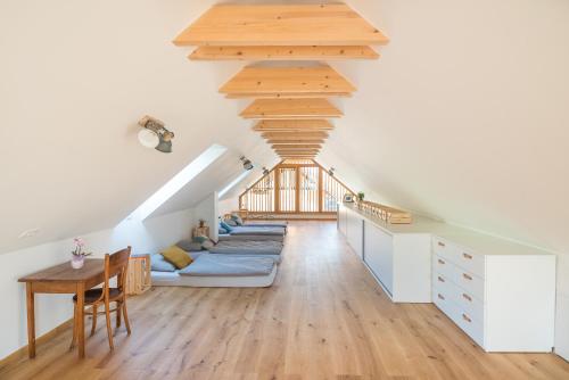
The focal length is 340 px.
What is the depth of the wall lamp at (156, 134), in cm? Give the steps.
Endpoints: (140, 119), (171, 152)
True size ≈ 30.8 cm
Apparent size = sqrt((171 - 140)^2 + (152 - 119)^2) = 45 px
Depth = focal length * true size / apparent size = 340 * 30.8 / 45 = 232.7 cm
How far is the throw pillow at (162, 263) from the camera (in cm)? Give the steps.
Endpoints: (151, 269), (176, 269)
True size ≈ 35.3 cm
Apparent size = 176 - 151 = 25 px
Depth = focal length * true size / apparent size = 340 * 35.3 / 25 = 480.1 cm
